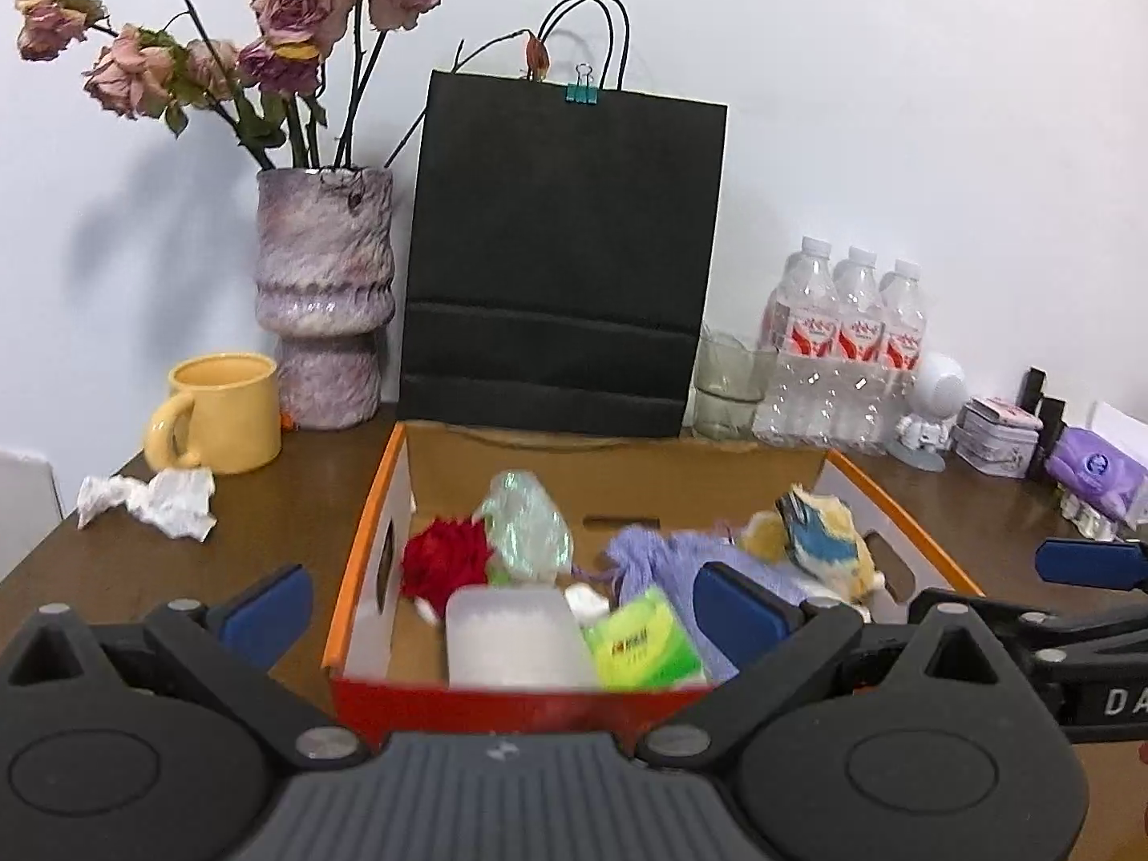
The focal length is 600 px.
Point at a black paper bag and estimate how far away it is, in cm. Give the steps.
Location: (555, 260)
Endpoints: (410, 243), (708, 276)
Apparent span = sqrt((708 - 410)^2 + (276 - 243)^2) = 300 px
Actual span ≈ 25.2 cm
Distance = focal length * actual span / apparent span = 600 * 25.2 / 300 = 50.4 cm
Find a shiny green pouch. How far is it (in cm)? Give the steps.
Location: (527, 533)
Endpoints: (486, 539), (564, 518)
Apparent span = sqrt((564 - 486)^2 + (539 - 518)^2) = 81 px
Actual span ≈ 4.7 cm
Distance = focal length * actual span / apparent span = 600 * 4.7 / 81 = 34.8 cm
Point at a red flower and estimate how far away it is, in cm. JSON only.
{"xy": [439, 557], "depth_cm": 31.8}
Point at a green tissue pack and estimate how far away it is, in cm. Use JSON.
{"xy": [644, 641], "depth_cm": 27.6}
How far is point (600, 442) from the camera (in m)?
0.411
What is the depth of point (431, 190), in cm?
46.6
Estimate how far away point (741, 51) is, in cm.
50.1
